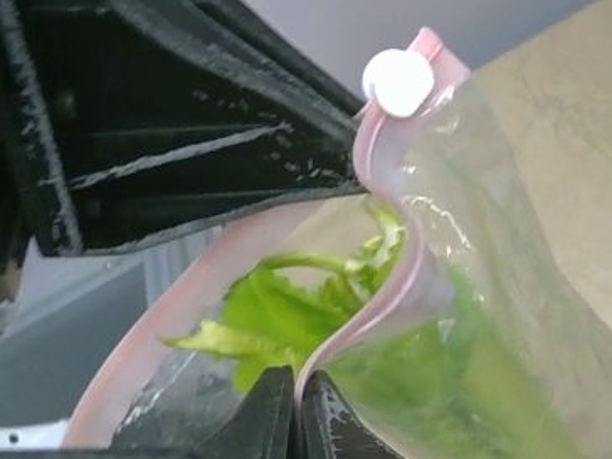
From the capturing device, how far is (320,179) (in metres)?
0.181

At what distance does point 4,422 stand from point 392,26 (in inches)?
20.39

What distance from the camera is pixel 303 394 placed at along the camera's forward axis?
124 mm

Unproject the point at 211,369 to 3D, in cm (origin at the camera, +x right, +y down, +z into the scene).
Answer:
(-2.6, 3.7, 19.8)

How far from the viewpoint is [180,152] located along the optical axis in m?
0.165

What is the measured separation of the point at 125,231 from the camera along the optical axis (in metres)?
0.173

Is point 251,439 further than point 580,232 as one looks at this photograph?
No

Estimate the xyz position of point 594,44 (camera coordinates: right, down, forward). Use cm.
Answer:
(22.4, -14.4, 56.0)

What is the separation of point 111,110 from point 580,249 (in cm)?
40.9

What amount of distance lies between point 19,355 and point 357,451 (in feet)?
2.352

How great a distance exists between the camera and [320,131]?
6.71 inches

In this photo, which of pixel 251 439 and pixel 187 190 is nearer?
pixel 251 439

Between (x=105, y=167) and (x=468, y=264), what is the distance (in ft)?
0.297

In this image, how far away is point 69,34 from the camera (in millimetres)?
142

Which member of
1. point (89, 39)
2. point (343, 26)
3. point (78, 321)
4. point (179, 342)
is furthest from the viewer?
point (78, 321)

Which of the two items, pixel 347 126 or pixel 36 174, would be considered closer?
pixel 36 174

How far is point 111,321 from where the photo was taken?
69.4cm

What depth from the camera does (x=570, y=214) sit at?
510 millimetres

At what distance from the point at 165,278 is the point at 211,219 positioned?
516 millimetres

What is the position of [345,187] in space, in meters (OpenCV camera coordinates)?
(0.010, -0.011, 0.183)

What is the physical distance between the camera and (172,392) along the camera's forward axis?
0.195 m

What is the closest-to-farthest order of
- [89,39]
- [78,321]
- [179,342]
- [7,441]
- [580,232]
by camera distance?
[89,39], [179,342], [7,441], [580,232], [78,321]

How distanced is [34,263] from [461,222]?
643mm
